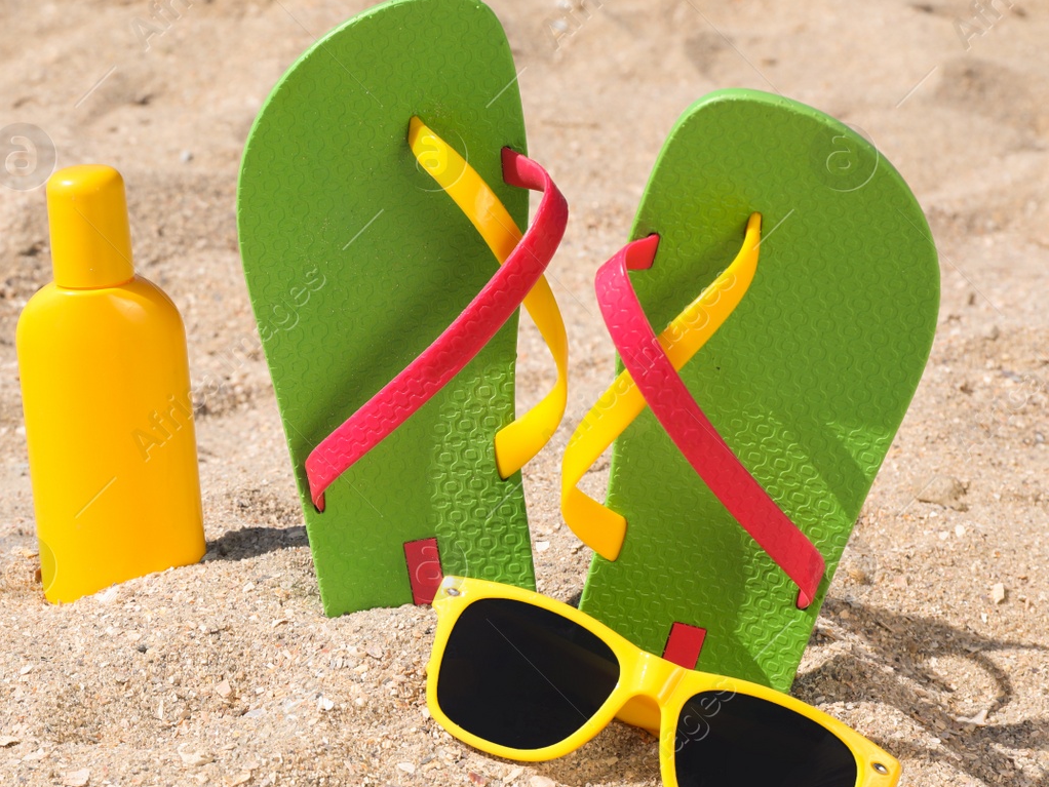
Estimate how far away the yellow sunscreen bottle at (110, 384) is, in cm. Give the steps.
Opposite edges: (80, 164), (124, 581)
True size ≈ 13.4 cm
Size in the image = √((124 - 80)² + (581 - 164)²) = 419 px
Focal length ≈ 3250 px
Depth = focal length × true size / size in the image = 3250 × 13.4 / 419 = 103.9 cm
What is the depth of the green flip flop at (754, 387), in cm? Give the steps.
Opposite edges: (841, 122), (625, 636)
True size ≈ 16.9 cm
Size in the image = √((841 - 625)² + (636 - 122)²) = 558 px
Depth = focal length × true size / size in the image = 3250 × 16.9 / 558 = 98.4 cm
